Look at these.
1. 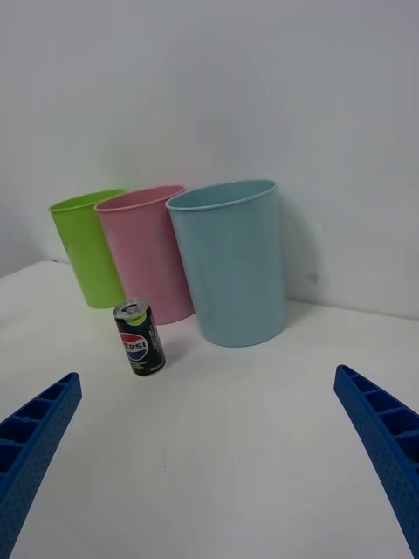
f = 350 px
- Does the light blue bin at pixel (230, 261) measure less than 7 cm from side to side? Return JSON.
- {"result": false}
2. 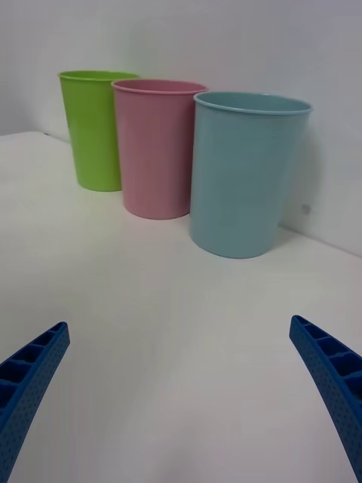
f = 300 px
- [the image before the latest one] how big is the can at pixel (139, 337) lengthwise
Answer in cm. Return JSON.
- {"result_cm": 11.4}
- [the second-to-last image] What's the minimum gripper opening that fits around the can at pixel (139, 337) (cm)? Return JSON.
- {"result_cm": 5.1}
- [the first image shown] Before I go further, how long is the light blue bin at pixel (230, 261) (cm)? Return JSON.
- {"result_cm": 26.5}
